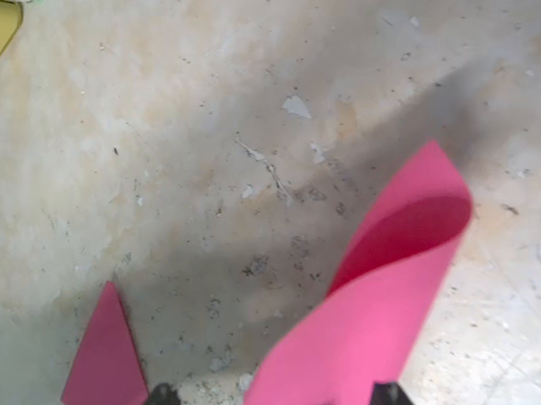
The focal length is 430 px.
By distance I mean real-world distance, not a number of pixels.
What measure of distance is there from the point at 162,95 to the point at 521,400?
0.897 feet

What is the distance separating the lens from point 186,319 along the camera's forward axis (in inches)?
13.18

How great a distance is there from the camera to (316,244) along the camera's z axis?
25.7cm

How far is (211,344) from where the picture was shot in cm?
32.3

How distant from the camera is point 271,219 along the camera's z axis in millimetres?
273

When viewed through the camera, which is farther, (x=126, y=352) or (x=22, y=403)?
(x=22, y=403)

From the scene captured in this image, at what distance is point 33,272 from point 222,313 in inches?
10.62

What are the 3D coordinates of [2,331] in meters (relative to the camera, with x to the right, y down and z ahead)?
(-0.331, 0.147, 0.534)

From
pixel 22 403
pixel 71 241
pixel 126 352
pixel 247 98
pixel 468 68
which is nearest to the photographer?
pixel 468 68

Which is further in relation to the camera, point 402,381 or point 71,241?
point 71,241

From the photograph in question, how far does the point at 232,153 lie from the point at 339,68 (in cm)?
9.0

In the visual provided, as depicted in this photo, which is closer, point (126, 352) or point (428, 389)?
point (428, 389)

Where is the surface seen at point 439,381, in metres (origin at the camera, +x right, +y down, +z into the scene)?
(0.087, 0.085, 0.230)

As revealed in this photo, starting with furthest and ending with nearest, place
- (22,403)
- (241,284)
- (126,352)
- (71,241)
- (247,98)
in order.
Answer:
(22,403) > (71,241) > (126,352) > (241,284) > (247,98)

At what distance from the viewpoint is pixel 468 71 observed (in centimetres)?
19.5

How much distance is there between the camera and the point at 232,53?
0.268m

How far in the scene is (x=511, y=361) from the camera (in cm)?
20.9

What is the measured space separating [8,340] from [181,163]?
0.379m

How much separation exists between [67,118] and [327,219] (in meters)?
0.270

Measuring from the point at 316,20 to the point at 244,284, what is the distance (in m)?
0.165

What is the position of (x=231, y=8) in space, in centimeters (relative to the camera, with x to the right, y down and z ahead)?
(-2.5, -11.6, 26.3)

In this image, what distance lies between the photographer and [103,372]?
389mm

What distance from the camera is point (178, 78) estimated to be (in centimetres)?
29.8
